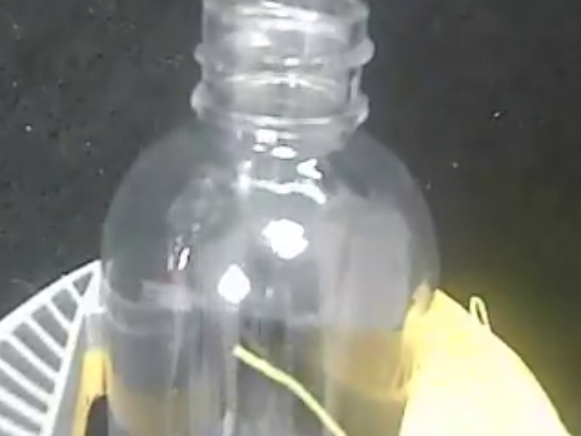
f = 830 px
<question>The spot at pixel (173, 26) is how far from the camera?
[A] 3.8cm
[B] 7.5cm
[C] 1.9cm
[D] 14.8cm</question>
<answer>[D]</answer>
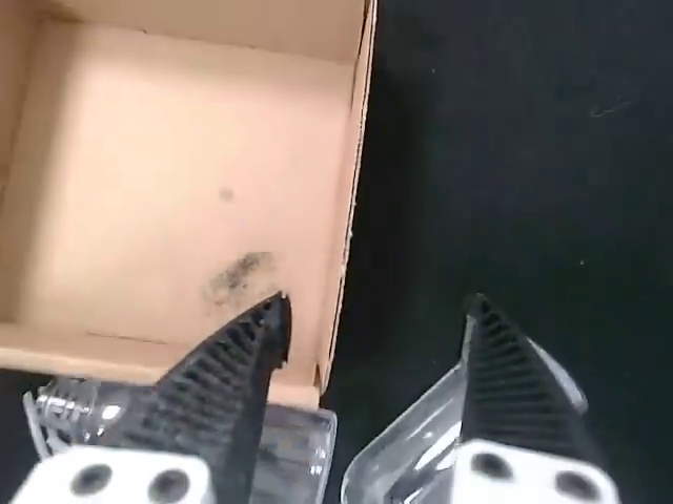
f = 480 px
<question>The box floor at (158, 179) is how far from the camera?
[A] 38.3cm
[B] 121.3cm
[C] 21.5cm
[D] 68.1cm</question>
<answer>[C]</answer>
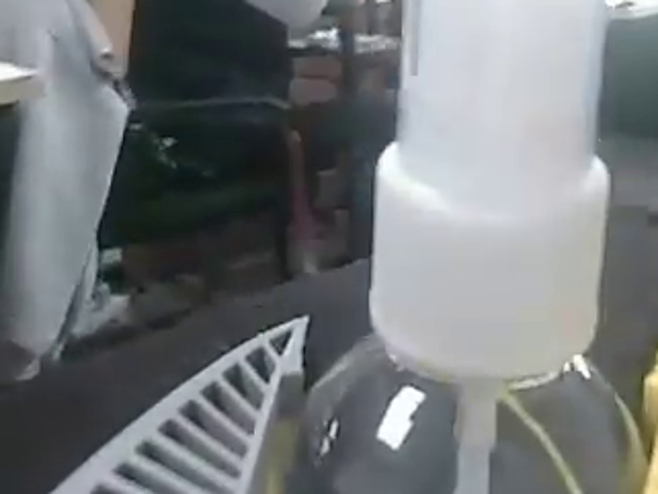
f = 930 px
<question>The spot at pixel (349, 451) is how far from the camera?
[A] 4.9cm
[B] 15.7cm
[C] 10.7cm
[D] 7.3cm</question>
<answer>[C]</answer>
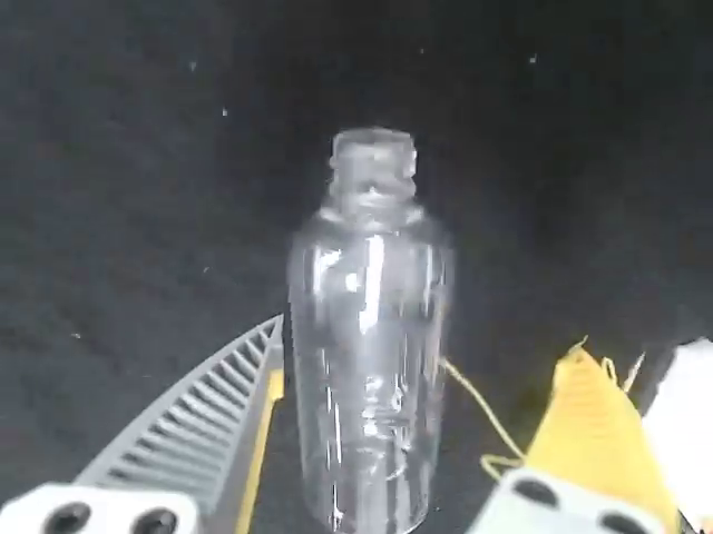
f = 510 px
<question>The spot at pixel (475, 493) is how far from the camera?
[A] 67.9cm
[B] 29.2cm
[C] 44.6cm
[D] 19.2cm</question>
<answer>[D]</answer>
